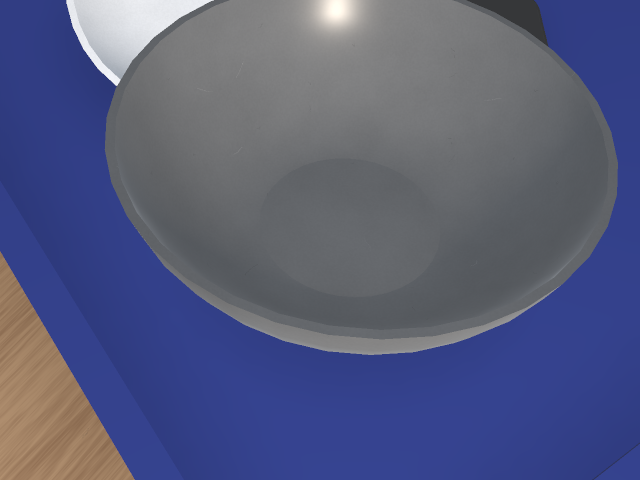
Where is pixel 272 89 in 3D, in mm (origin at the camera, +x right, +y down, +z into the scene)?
(-19, -59, 340)

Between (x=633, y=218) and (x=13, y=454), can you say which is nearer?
(x=13, y=454)

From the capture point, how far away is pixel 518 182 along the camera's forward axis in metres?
0.317

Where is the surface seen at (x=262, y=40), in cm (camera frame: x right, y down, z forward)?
(-2.2, -7.6, 33.4)

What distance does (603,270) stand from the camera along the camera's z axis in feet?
1.122

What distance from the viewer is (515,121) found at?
0.325m

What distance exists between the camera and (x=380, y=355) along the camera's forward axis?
0.323 metres

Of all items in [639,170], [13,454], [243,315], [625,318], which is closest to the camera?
[243,315]

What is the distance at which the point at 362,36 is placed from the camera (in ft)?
1.125

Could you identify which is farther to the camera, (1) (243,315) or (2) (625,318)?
(2) (625,318)

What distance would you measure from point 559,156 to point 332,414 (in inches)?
4.78

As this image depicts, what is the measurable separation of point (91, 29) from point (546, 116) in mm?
188

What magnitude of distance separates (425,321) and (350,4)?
0.429 feet

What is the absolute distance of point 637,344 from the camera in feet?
1.075

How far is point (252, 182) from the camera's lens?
32.9 centimetres

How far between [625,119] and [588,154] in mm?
97

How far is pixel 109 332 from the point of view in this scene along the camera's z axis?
1.067 feet

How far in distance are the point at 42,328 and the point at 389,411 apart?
0.133 metres

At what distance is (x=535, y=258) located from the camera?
287 mm

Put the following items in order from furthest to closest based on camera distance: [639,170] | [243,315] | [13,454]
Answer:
1. [639,170]
2. [13,454]
3. [243,315]

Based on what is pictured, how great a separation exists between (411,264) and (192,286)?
3.75 inches

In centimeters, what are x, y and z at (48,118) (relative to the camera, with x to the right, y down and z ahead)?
(-11.5, -5.2, 37.0)

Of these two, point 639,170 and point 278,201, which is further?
point 639,170
